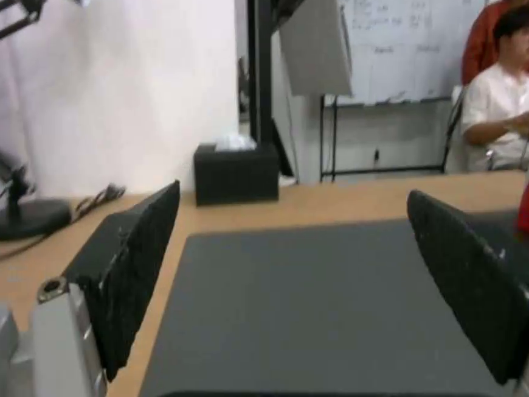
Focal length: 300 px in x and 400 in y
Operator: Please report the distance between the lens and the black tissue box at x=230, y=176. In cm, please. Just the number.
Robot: 69.3
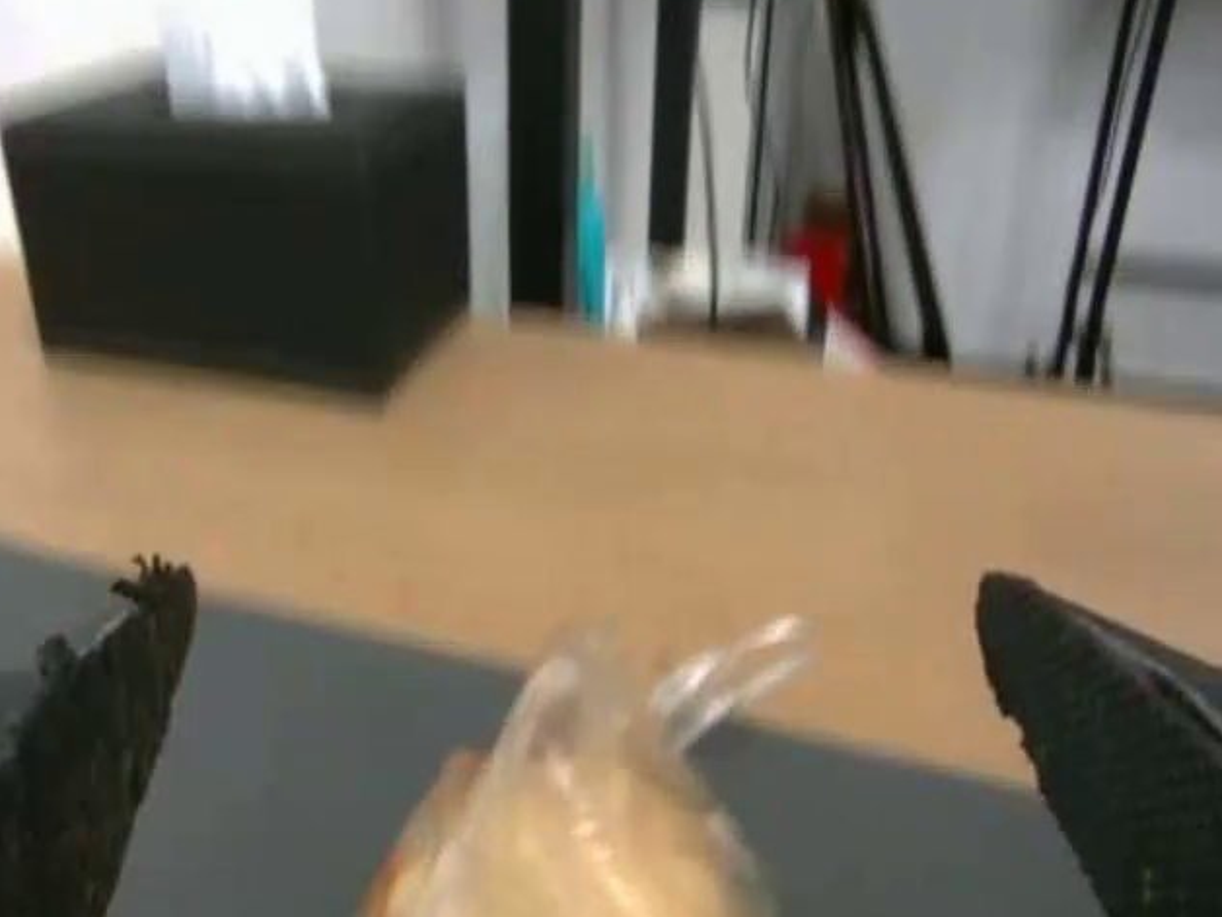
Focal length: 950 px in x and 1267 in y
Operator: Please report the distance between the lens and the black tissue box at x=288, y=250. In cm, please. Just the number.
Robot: 43.8
